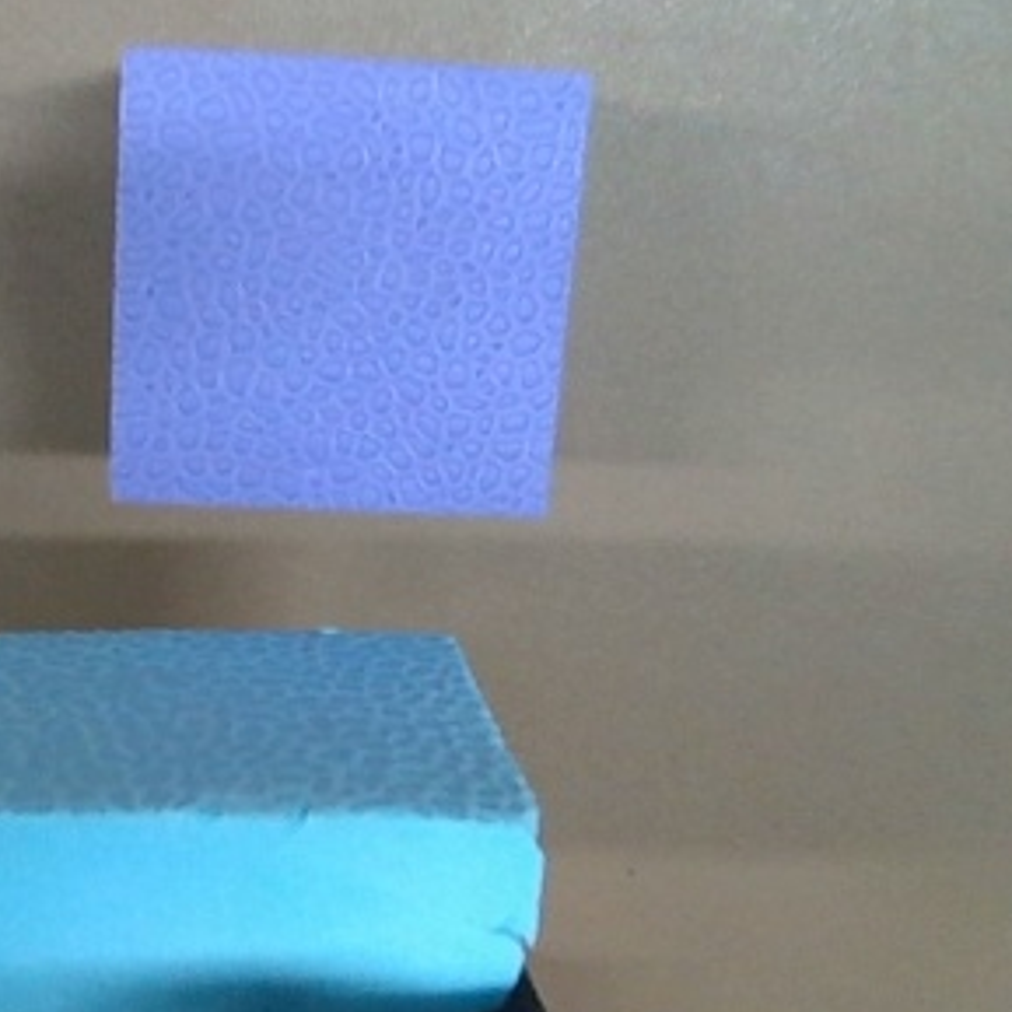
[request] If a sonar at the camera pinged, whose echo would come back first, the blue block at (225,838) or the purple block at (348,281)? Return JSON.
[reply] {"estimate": "the blue block"}
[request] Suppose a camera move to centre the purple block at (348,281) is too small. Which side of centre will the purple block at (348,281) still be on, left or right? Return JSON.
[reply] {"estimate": "left"}
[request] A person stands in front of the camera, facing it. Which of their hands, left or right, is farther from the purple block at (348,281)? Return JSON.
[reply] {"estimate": "left"}
